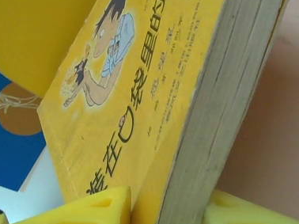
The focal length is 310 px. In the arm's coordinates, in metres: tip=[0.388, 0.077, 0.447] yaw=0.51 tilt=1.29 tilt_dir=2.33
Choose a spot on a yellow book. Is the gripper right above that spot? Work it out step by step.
Yellow book: pixel (168, 74)
Where the gripper would land: (162, 201)
Offset right in the image ≈ 0.020 m
Offset up in the image ≈ 0.024 m
Image right, in the arm's axes = (cos(yaw), sin(yaw)) = (cos(0.51), sin(0.51)) = (0.873, 0.488)
Image up, in the arm's axes = (-sin(yaw), cos(yaw)) = (-0.488, 0.873)
Move = offset right * image right + offset up * image up = 0.020 * (0.873, 0.488) + 0.024 * (-0.488, 0.873) = (0.006, 0.031) m
New position = tip + move = (0.388, 0.077) + (0.006, 0.031) = (0.394, 0.108) m
Length of the move = sqrt(0.006^2 + 0.031^2) = 0.032 m
Lined up (within 0.02 m)? 0.032 >= 0.02, so no
